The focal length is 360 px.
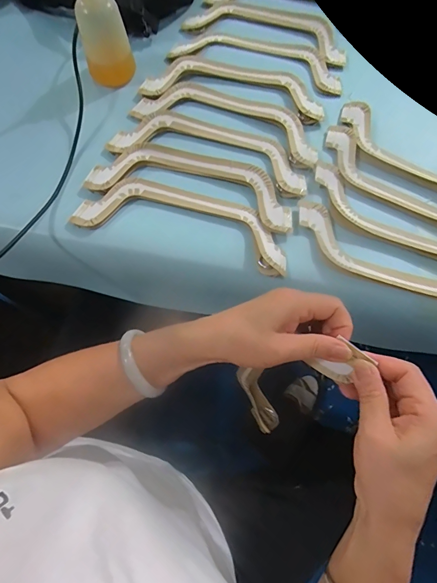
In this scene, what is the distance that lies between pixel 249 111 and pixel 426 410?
1.423ft

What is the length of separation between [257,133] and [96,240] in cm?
26.2

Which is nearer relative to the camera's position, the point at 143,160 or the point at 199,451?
the point at 143,160

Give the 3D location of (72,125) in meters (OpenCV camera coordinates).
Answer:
(-0.201, -0.227, 0.488)

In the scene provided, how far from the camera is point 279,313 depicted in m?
0.289

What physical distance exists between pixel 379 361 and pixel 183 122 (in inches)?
15.76

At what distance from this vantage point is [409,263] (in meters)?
0.432

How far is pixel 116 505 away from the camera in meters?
0.237

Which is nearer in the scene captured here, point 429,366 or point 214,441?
point 214,441

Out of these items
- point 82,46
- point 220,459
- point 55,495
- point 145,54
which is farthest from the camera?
point 220,459

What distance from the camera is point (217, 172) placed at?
1.519 ft

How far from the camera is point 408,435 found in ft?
0.833

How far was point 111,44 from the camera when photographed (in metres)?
0.486

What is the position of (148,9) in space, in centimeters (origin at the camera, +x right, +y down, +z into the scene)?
(-10.5, -42.6, 53.6)

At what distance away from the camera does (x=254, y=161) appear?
0.471 metres

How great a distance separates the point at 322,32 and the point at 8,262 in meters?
0.584

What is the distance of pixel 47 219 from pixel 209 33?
39.4 cm

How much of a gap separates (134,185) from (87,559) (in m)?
0.386

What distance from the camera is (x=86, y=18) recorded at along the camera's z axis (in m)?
0.454

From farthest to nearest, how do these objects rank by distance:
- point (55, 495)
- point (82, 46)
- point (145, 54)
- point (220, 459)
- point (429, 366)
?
point (429, 366) > point (220, 459) > point (145, 54) > point (82, 46) > point (55, 495)

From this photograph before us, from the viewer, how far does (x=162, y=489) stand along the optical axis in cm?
36.6

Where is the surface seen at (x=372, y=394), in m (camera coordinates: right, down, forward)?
(0.120, 0.081, 0.277)

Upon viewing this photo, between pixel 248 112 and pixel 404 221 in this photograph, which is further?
pixel 248 112
